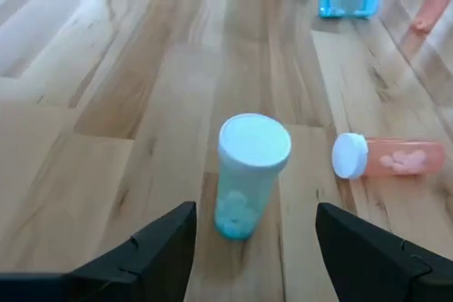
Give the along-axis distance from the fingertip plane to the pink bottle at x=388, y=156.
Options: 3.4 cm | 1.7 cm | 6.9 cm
6.9 cm
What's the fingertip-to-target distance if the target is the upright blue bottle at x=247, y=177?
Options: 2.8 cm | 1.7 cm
1.7 cm
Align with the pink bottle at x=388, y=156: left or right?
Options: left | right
right
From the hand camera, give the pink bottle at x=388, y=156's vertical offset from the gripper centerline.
up 0.1 cm
